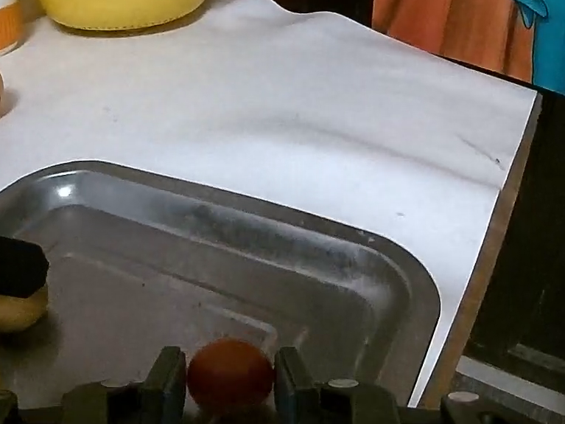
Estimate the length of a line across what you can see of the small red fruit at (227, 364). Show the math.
Real size ≈ 2.1 cm
Opposite edges: (222, 337), (237, 413)
Size in pixels = sqrt((237 - 222)^2 + (413 - 337)^2) = 77 px
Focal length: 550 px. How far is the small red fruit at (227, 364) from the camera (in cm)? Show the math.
Distance = focal length * real size / size in pixels = 550 * 2.1 / 77 = 15.0 cm
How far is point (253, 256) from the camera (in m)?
0.230
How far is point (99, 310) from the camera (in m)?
0.208
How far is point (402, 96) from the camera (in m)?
0.381
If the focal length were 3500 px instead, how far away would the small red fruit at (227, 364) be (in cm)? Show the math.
Distance = focal length * real size / size in pixels = 3500 * 2.1 / 77 = 95.5 cm
